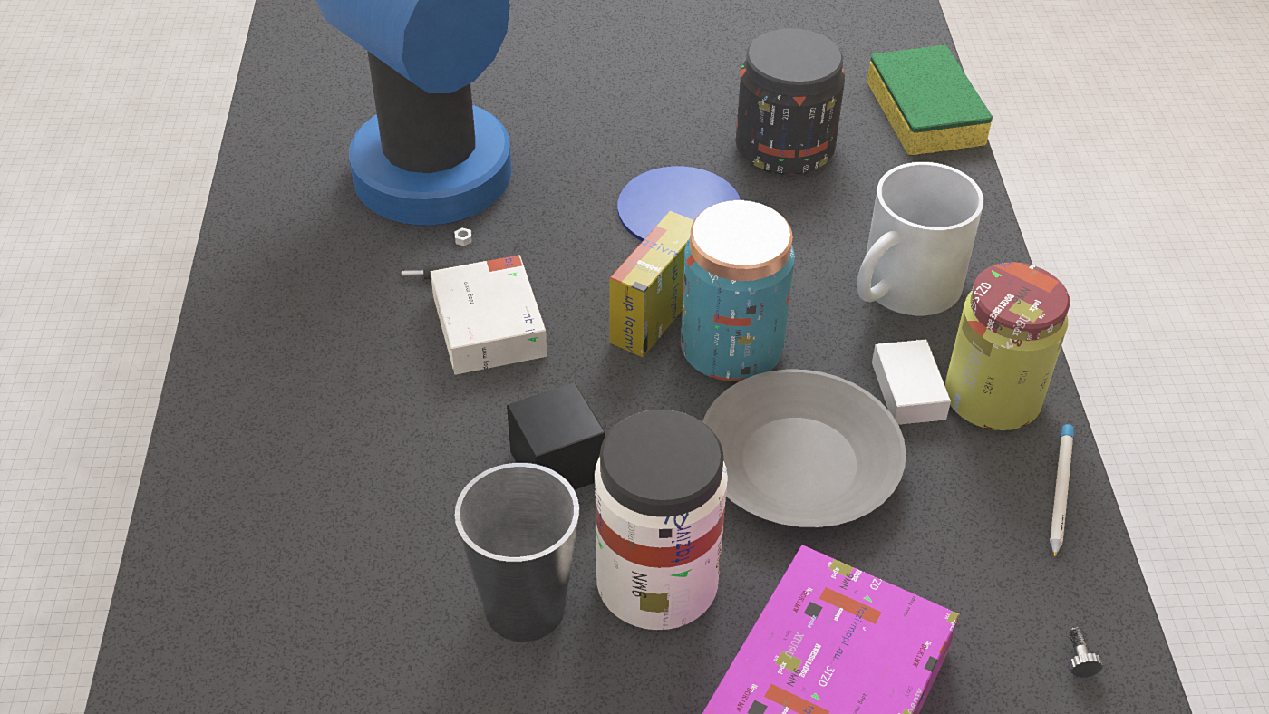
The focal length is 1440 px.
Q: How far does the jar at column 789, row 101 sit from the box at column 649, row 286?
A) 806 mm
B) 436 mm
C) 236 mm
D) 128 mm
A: C) 236 mm
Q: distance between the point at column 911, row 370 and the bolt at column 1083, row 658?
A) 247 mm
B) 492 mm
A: A) 247 mm
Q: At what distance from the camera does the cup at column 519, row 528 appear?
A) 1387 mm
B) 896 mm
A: B) 896 mm
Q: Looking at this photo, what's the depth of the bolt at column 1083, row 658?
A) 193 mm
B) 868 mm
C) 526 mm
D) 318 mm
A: B) 868 mm
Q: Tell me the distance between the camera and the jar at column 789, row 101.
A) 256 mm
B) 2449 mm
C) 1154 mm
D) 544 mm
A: C) 1154 mm
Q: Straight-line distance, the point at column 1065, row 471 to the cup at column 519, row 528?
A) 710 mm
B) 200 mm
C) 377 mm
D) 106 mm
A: C) 377 mm
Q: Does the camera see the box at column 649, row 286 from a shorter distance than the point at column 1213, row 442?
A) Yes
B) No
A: A) Yes
